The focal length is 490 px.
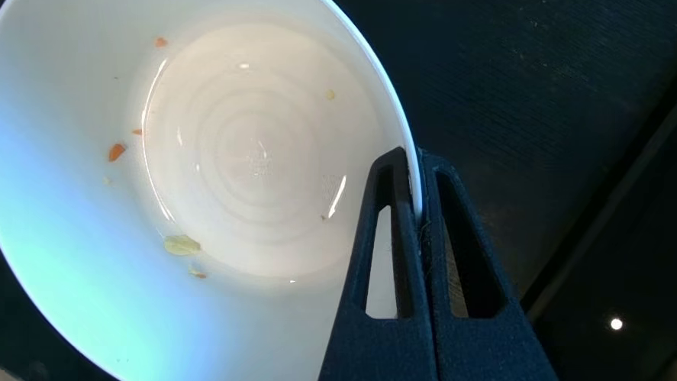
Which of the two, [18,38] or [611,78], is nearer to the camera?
[18,38]

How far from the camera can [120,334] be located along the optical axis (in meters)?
0.15

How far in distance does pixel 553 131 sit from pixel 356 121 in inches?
3.56

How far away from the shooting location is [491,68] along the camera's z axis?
0.642ft

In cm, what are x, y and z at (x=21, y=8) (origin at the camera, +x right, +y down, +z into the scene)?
(-7.9, -4.6, 12.7)

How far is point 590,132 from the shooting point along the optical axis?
191mm

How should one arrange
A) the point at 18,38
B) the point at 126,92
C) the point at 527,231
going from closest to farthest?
the point at 18,38 < the point at 126,92 < the point at 527,231

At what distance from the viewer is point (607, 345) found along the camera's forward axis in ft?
0.69

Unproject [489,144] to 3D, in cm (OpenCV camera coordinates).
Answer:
(6.3, -1.9, 20.2)

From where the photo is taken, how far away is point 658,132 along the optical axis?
0.609 ft

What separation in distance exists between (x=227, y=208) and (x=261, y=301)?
35mm

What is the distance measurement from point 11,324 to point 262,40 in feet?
0.80

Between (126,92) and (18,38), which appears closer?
(18,38)

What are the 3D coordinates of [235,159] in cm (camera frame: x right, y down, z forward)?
(-3.6, -1.1, 17.4)

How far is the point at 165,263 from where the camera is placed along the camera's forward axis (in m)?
0.17

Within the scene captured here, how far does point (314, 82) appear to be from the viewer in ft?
0.52

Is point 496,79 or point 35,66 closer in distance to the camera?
point 35,66

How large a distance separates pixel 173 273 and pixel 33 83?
0.07 metres

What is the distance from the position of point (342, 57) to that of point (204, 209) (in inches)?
2.93

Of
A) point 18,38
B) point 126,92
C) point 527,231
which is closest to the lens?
point 18,38

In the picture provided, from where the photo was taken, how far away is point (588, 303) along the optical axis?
208mm

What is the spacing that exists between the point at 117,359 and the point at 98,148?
0.220 ft

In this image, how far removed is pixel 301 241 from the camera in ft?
0.57
